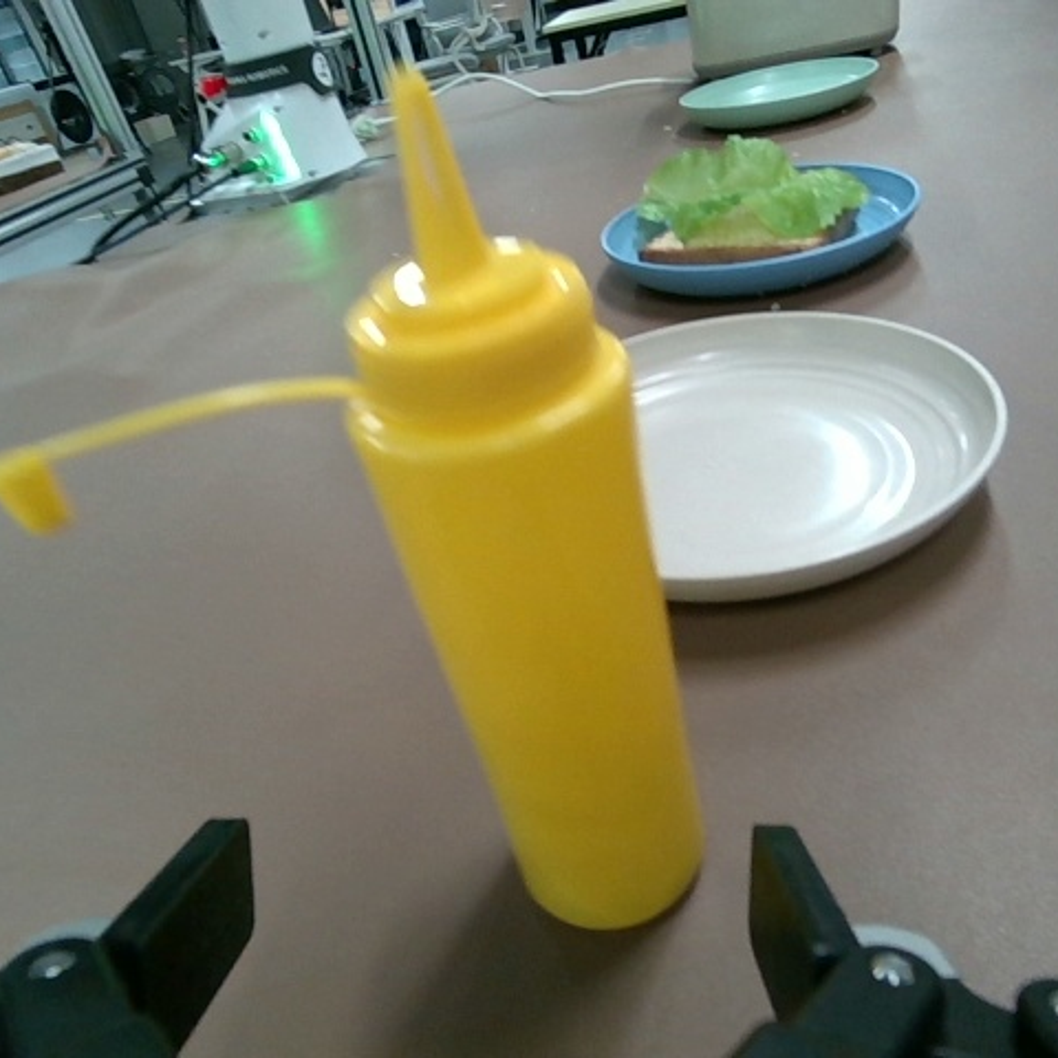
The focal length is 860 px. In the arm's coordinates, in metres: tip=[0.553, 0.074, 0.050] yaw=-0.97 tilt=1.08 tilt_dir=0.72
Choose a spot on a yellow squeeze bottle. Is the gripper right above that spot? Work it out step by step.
Yellow squeeze bottle: pixel (488, 419)
Where the gripper would land: (565, 970)
Error right in the picture: about 0.017 m, after correcting for the viewing angle (in raw pixels, the point is left of the landing spot)
Error up in the picture: about 0.018 m
Picture right, in the arm's axes = (cos(yaw), sin(yaw)) = (cos(-0.97), sin(-0.97)) = (0.565, -0.825)
Picture up, in the arm's axes = (-sin(yaw), cos(yaw)) = (0.825, 0.565)
Move = error right * picture right + error up * picture up = 0.017 * (0.565, -0.825) + 0.018 * (0.825, 0.565) = (0.024, -0.004) m
Target = tip + move = (0.553, 0.074) + (0.024, -0.004) = (0.577, 0.070) m
Distance to move = sqrt(0.024^2 + (-0.004)^2) = 0.024 m
Lined up (within 0.02 m)? 0.024 >= 0.02, so no
